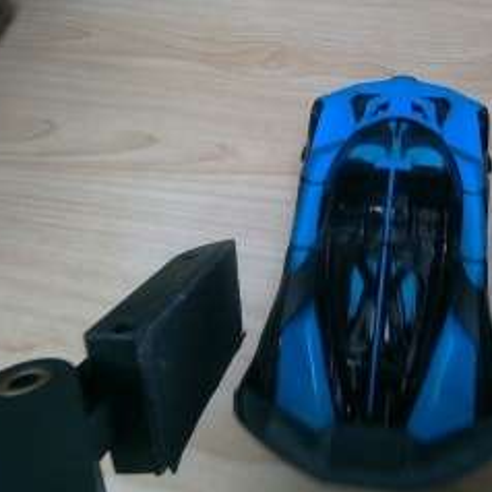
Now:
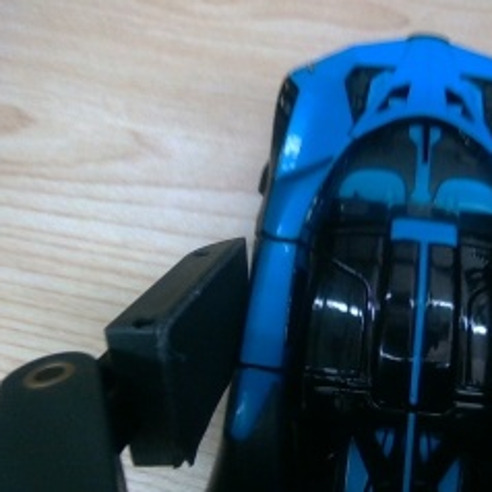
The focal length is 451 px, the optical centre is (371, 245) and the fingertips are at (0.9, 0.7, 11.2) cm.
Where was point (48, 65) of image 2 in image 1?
[166, 109]
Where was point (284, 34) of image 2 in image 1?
[313, 84]
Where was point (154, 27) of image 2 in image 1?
[231, 84]
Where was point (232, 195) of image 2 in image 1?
[282, 176]
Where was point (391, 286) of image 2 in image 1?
[374, 194]
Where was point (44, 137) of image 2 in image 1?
[165, 149]
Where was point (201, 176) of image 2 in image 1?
[262, 167]
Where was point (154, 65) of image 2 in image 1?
[232, 105]
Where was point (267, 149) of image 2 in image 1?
[305, 140]
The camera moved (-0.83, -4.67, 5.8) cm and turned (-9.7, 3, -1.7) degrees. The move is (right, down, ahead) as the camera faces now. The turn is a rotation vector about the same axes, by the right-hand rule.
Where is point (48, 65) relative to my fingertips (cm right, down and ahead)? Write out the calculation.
Match in image 1: (166, 109)
Lens distortion: small
Without the rotation = (166, 109) rotated by (9.7, -3, 1.7) degrees = (126, 8)
Disparity in x = 126 - 48 = 78 px
Pixels from centre = 126 - 371 = -245 px
Depth = (focal length * move right - pixels from centre * move ahead) / disparity = (451 * (-0.83) - (-245) * 5.8) / 78 = (-374.33 - (-1421)) / 78 = 1046.67 / 78 = 13.4 cm
Right of the camera: about -9.7 cm
Down from the camera: about -5.5 cm
Offset = (right, down, depth) - fingertips = (-9.7, -5.5, 13.4) - (0.9, 0.7, 11.2) = (-10.6, -6.2, 2.2) cm
If I closed now, would that point be between the fingertips? no
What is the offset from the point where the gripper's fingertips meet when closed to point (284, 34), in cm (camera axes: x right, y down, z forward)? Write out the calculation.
Match in image 1: (313, 84)
Lens distortion: small
Without the rotation = (313, 84) rotated by (9.7, -3, 1.7) degrees = (289, -13)
Disparity in y = -13 - 34 = -47 px
Pixels from centre = -13 - 245 = -258 px
Depth = (focal length * move down - pixels from centre * move ahead) / disparity = (451 * (-4.67) - (-258) * 5.8) / (-47) = (-2106.17 - (-1496.4)) / (-47) = -609.77 / (-47) = 13.0 cm
Right of the camera = (x - centre x) * depth / focal length = (284 - 371) * 13.0 / 451 = -2.5 cm
Down from the camera = (y - centre y) * depth / focal length = (34 - 245) * 13.0 / 451 = -6.1 cm
Offset = (right, down, depth) - fingertips = (-2.5, -6.1, 13.0) - (0.9, 0.7, 11.2) = (-3.4, -6.8, 1.8) cm
If I closed now, would that point be between the fingertips? no
